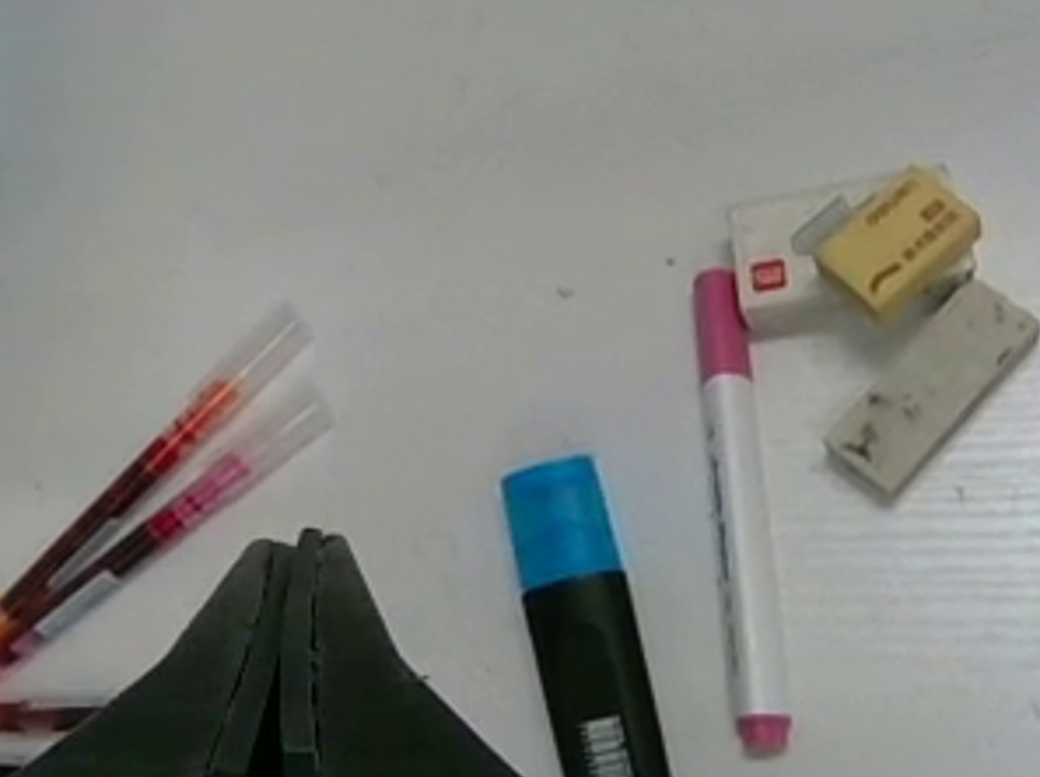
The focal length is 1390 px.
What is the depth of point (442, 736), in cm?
9.1
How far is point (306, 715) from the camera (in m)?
0.094
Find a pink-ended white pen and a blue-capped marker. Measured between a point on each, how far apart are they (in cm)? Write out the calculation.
Pink-ended white pen: at (730, 379), depth ~ 35.3 cm
Blue-capped marker: at (579, 614), depth ~ 34.3 cm
Gap in the image plane ~ 7.1 cm
Depth gap = 35.3 - 34.3 = 1.0 cm
Distance = sqrt(gap in the image plane**2 + depth gap**2) = sqrt(7.1**2 + 1.0**2) = 7.2 cm
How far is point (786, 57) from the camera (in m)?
0.385
